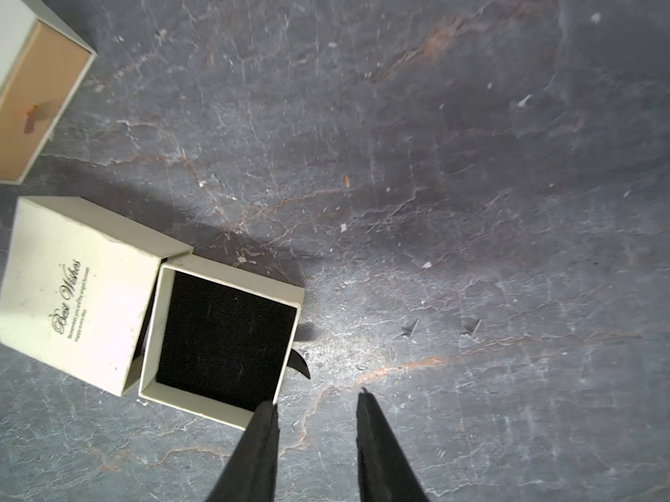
Query: how much to nudge the hand left or right for the cream sleeve at (80, 293)
Result: Left by 12.4 centimetres
Query: Going 20 centimetres along the direction the fingers point: short of the cream sleeve at (80, 293) still?
Result: No
